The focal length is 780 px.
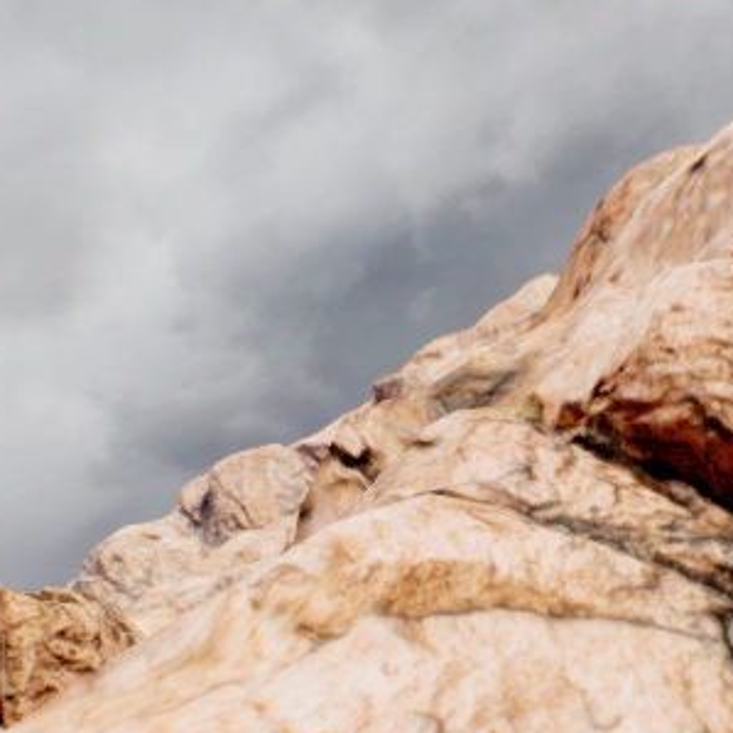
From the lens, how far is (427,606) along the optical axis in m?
9.74

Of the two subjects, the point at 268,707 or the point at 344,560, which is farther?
the point at 344,560

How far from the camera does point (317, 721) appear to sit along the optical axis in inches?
319

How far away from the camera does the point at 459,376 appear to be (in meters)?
22.2

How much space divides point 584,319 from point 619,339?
5.38 meters

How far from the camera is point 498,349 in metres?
23.0

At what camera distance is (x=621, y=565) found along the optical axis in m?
11.3

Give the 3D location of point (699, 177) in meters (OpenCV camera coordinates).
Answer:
(7.71, -4.20, 18.20)

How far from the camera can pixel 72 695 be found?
339 inches

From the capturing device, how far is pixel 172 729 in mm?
7998

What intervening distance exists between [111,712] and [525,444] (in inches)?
335

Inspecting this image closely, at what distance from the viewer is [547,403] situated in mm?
15235

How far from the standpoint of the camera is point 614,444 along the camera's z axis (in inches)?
536

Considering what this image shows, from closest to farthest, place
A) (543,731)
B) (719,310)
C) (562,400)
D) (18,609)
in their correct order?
(543,731) → (719,310) → (562,400) → (18,609)

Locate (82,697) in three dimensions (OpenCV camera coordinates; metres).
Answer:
(-3.14, 3.73, 8.59)

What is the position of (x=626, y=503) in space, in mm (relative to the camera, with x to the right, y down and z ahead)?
(4364, 2329, 12553)

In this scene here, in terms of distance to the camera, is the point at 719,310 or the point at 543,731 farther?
the point at 719,310

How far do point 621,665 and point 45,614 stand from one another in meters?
63.1

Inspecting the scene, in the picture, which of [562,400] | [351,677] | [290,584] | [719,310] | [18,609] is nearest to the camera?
[351,677]

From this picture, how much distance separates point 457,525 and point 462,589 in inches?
56.1

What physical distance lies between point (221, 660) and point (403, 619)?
227 centimetres

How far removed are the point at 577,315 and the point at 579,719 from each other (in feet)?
46.4
